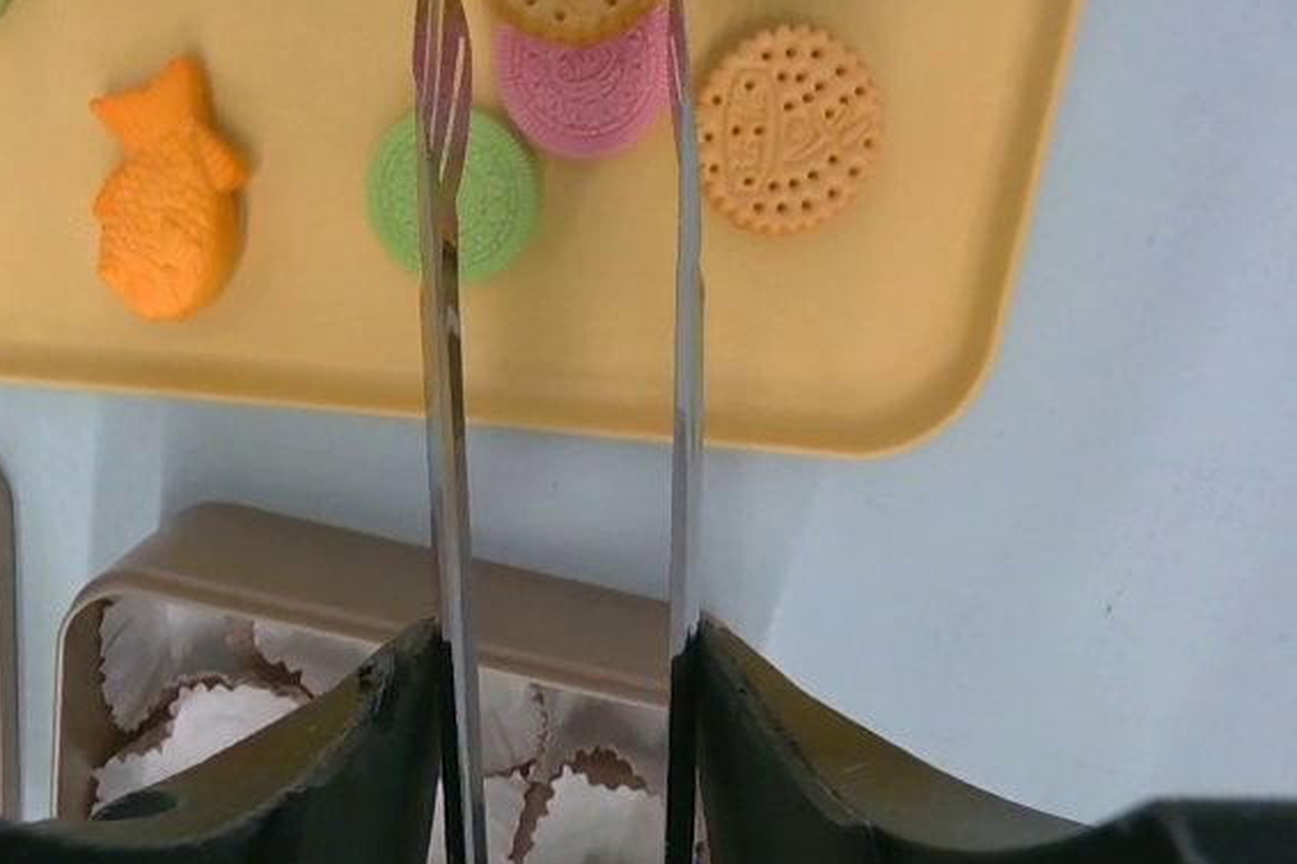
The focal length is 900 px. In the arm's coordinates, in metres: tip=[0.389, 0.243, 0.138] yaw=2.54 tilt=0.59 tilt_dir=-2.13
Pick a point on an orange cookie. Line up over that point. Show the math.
Orange cookie: pixel (789, 101)
Where the gripper would land: (584, 473)
Offset right in the image ≈ 0.051 m
Offset up in the image ≈ 0.096 m
Image right, in the arm's axes = (cos(yaw), sin(yaw)) = (cos(2.54), sin(2.54)) = (-0.824, 0.566)
Image up, in the arm's axes = (-sin(yaw), cos(yaw)) = (-0.566, -0.824)
Move = offset right × image right + offset up × image up = 0.051 × (-0.824, 0.566) + 0.096 × (-0.566, -0.824) = (-0.096, -0.050) m
Goal = tip + move = (0.389, 0.243) + (-0.096, -0.050) = (0.293, 0.193) m
Distance to move = √((-0.096)² + (-0.050)²) = 0.108 m
Already lined up (within 0.02 m)? 0.108 ≥ 0.02, so no
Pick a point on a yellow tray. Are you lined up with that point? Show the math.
Yellow tray: pixel (851, 333)
Where the gripper would land: (584, 473)
Offset right in the image ≈ 0.074 m
Offset up in the image ≈ 0.040 m
Image right, in the arm's axes = (cos(yaw), sin(yaw)) = (cos(2.54), sin(2.54)) = (-0.824, 0.566)
Image up, in the arm's axes = (-sin(yaw), cos(yaw)) = (-0.566, -0.824)
Move = offset right × image right + offset up × image up = 0.074 × (-0.824, 0.566) + 0.040 × (-0.566, -0.824) = (-0.084, 0.009) m
Goal = tip + move = (0.389, 0.243) + (-0.084, 0.009) = (0.305, 0.252) m
Distance to move = √((-0.084)² + 0.009²) = 0.084 m
Lined up (within 0.02 m)? 0.084 ≥ 0.02, so no
